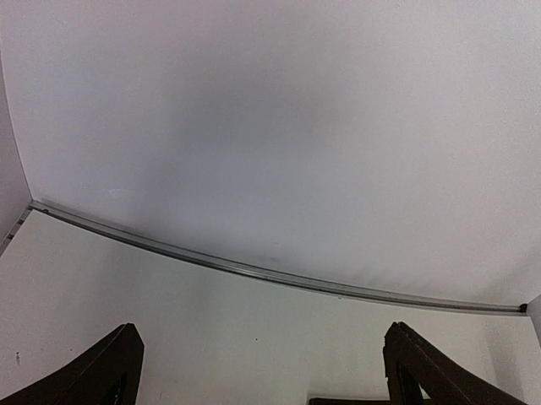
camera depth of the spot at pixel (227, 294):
35.4cm
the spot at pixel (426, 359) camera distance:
6.5cm
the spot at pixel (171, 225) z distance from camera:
36.9cm
